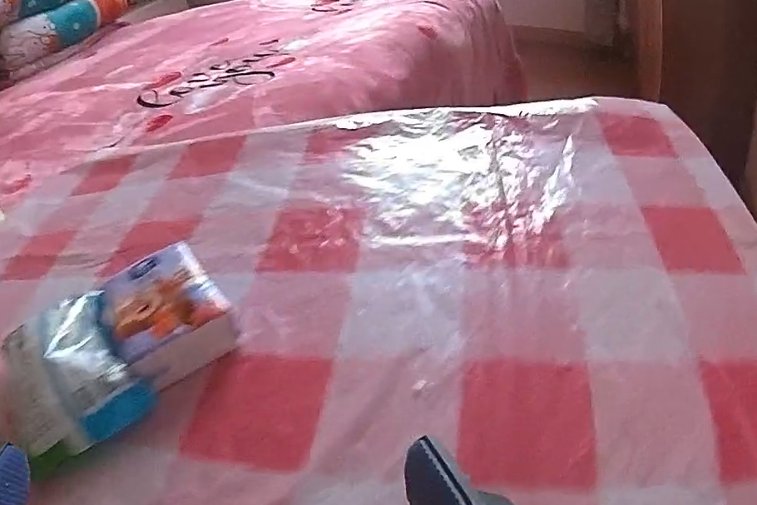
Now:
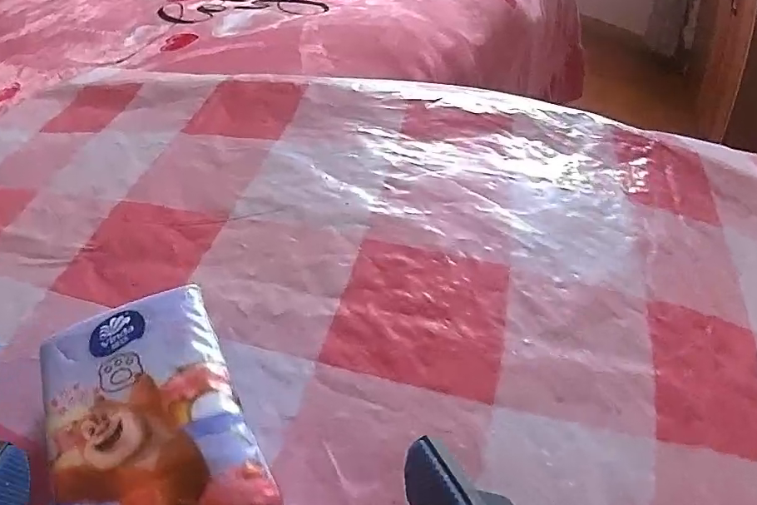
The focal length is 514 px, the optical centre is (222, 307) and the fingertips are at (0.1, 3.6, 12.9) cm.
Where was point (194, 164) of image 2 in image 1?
[178, 194]
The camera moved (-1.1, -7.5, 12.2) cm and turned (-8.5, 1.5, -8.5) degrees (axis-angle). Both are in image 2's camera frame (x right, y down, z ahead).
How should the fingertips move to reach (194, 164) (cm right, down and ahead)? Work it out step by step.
Same point in image 1: (178, 194)
Lens distortion: small
With the camera's turn undone = (178, 194) rotated by (8.5, -1.5, 8.5) degrees = (186, 104)
Disparity in y = 104 − 164 = -60 px
Pixels from centre = 104 − 307 = -203 px
Depth = (focal length × move down − pixels from centre × move ahead) / disparity = (514 × (-7.5) − (-203) × 12.2) / (-60) = (-3855 − (-2476.6)) / (-60) = -1378.4 / (-60) = 23.0 cm
Right of the camera ≈ -1.3 cm
Down from the camera ≈ -6.6 cm
Offset = (right, down, depth) − fingertips = (-1.3, -6.6, 23.0) − (0.1, 3.6, 12.9) = (-1.4, -10.2, 10.1) cm
Is that point where the fingertips would close? no
